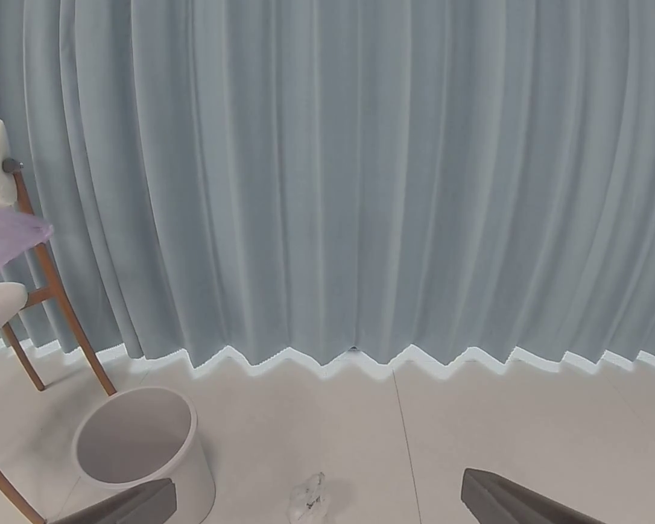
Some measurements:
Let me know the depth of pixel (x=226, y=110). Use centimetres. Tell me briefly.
It's roughly 65.1 centimeters from the lens.
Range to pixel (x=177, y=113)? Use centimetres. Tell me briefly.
Depth: 71.2 centimeters.
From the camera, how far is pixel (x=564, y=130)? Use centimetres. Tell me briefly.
63.9 centimeters or so.
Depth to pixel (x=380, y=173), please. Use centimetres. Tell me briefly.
72.6 centimeters from the camera.
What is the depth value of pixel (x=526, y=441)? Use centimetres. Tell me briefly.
60.5 centimeters.
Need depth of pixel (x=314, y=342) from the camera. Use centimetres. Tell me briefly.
87.6 centimeters or so.
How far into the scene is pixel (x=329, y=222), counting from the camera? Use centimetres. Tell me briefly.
Around 75.0 centimeters.
